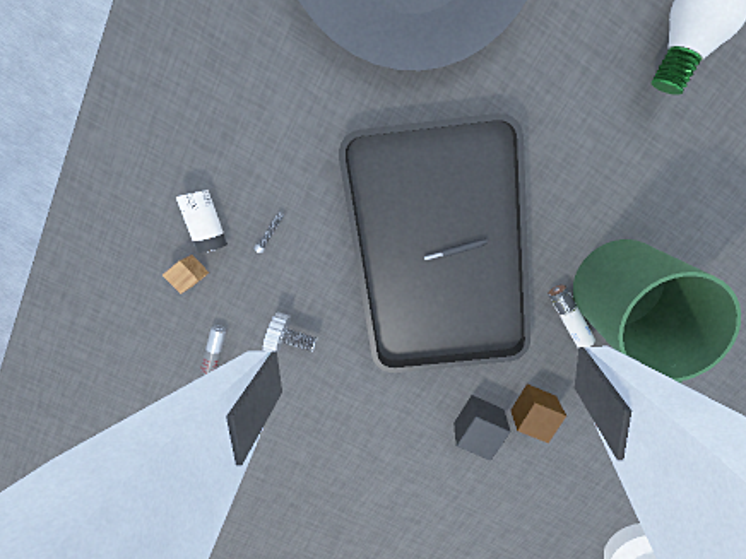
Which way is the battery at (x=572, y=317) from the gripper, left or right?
Easy: right.

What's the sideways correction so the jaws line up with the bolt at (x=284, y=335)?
That's 13.1 cm to the left.

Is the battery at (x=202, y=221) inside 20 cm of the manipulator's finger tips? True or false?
False

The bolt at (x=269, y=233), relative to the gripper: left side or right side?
Should be left.

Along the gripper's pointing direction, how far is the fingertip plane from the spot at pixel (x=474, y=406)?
The spot at pixel (x=474, y=406) is 26.4 cm ahead.

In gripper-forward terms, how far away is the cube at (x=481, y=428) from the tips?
Estimated 24.5 cm.

